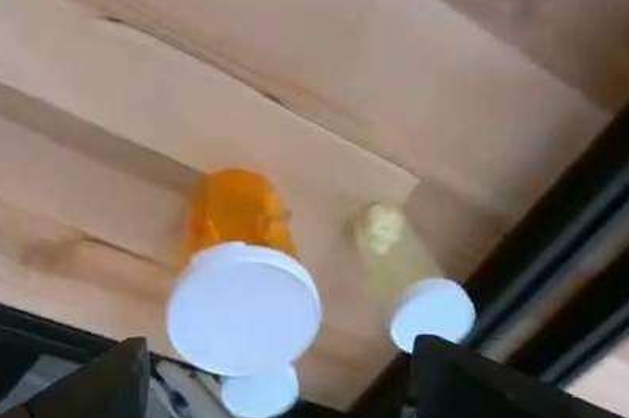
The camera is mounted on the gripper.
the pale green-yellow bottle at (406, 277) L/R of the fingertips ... Right
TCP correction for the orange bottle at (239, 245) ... 0.011 metres left; 0.013 metres up
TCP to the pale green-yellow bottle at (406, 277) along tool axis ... 0.063 metres
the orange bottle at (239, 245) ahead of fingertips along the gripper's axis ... 0.037 metres
